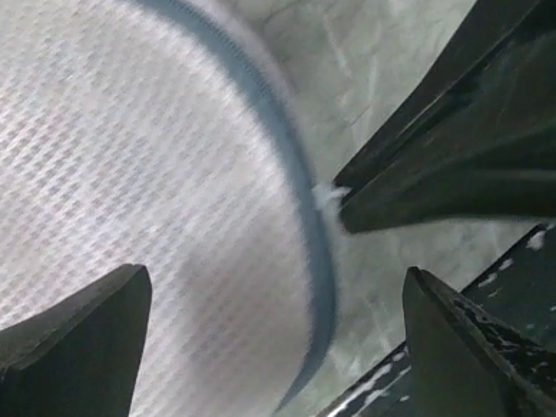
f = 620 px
**So how far away from us is the point at (242, 43) in this picture? Tell me briefly.**
Roughly 15.3 centimetres.

**Judging from the image, how far is the point at (242, 43) from the point at (338, 391)? Tell me briefly.**
That's roughly 21.0 centimetres.

**When you look at this photo, can you tell me which of the two, the point at (295, 245) or the point at (338, 391), is positioned farther away from the camera that took it? Tell me briefly.**
My answer is the point at (338, 391).

**Please tell me the depth of the laundry bag at (53, 144) as seen from the camera. Tell me briefly.**
Its depth is about 17.1 centimetres.

